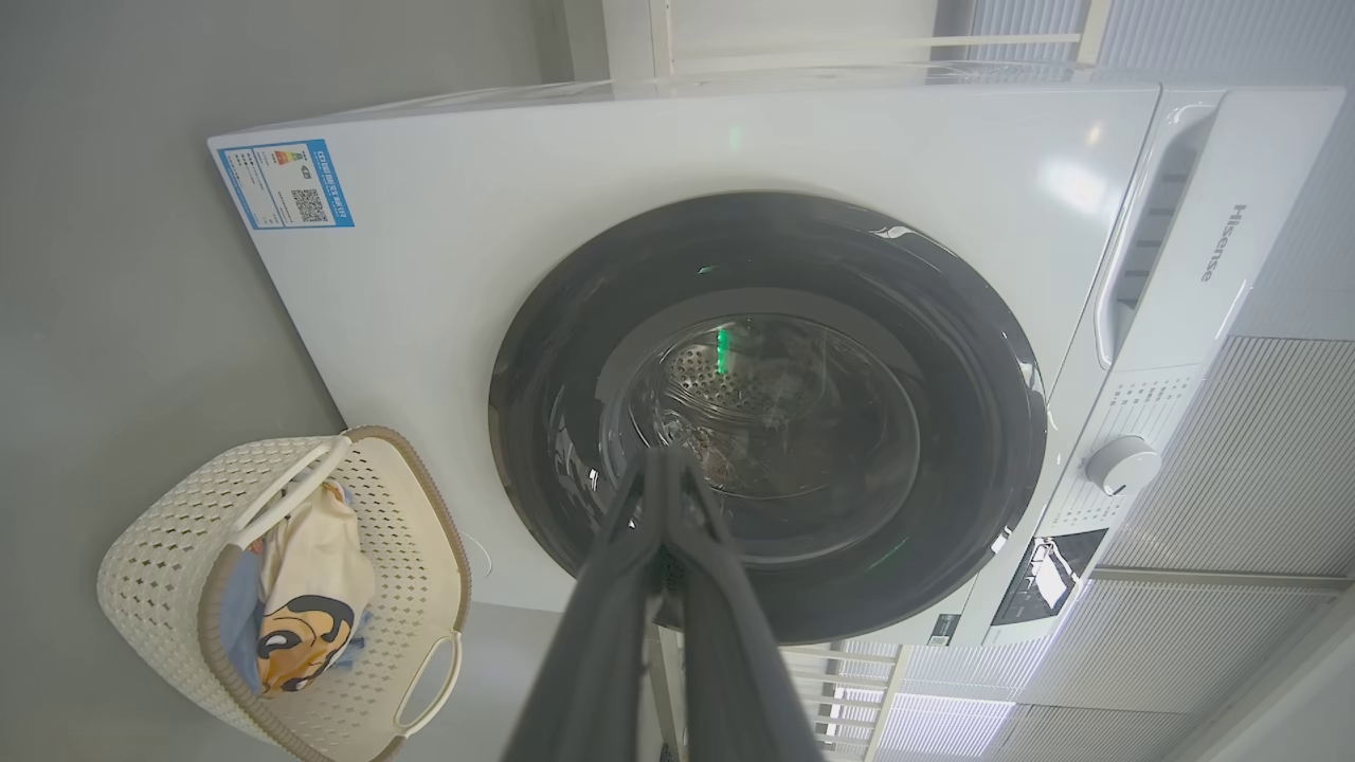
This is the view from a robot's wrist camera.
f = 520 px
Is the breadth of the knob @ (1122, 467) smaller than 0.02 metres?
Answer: no
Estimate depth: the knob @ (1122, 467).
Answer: approximately 41.3 centimetres
